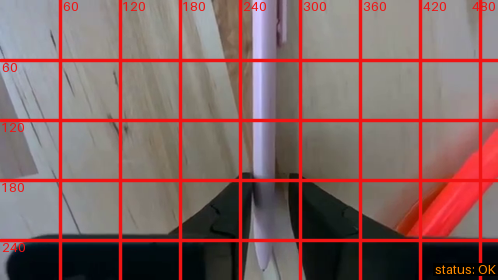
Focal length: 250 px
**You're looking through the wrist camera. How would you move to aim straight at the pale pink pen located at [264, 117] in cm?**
0 cm left and 3 cm up

